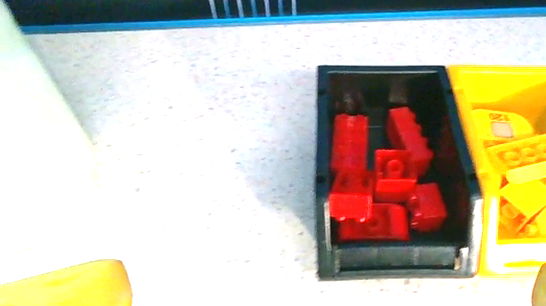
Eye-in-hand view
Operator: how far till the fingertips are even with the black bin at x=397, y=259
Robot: 0.160 m
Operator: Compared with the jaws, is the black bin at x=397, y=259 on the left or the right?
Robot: right
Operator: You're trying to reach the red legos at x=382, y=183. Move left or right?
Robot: right
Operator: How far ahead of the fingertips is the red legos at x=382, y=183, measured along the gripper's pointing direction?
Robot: 0.219 m
